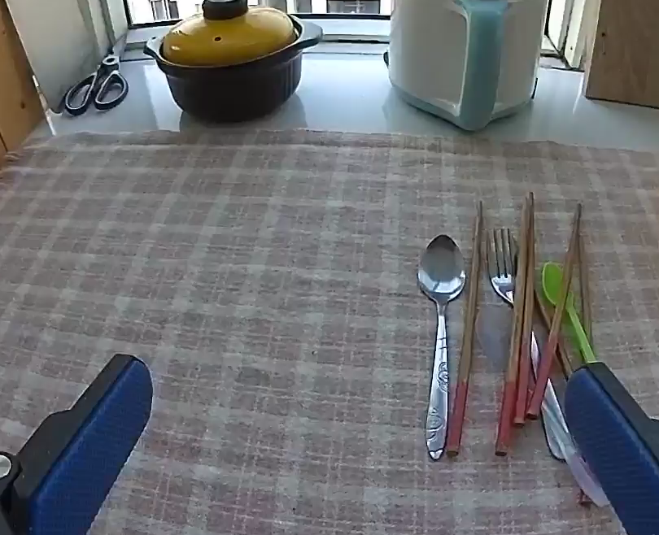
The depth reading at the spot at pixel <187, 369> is 31.3 centimetres.
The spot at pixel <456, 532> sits 23.7 centimetres from the camera.
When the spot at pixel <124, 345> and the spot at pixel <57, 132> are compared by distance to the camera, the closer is the spot at pixel <124, 345>.
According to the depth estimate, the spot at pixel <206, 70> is 44.4 centimetres from the camera.
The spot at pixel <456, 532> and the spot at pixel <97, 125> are 54.4 centimetres apart.
